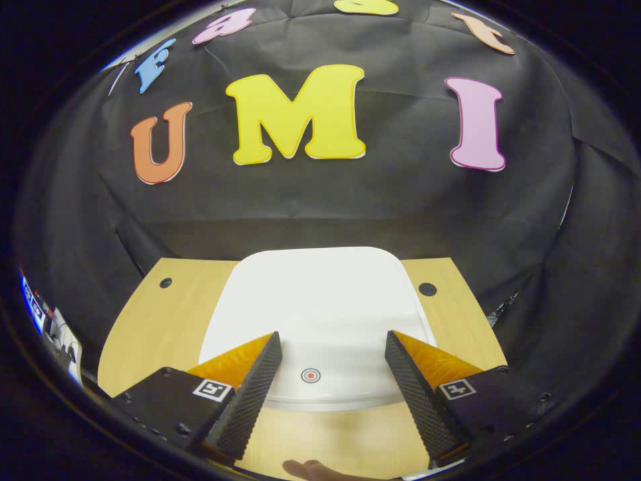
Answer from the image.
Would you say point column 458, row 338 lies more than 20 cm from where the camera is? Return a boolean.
True
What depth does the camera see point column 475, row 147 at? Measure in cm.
Maybe 36.8 cm.
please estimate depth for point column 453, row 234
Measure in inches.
It's 22.0 in away.
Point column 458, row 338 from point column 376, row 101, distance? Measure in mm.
678 mm or so.
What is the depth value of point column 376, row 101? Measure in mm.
Maybe 380 mm.
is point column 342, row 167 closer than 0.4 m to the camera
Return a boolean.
False
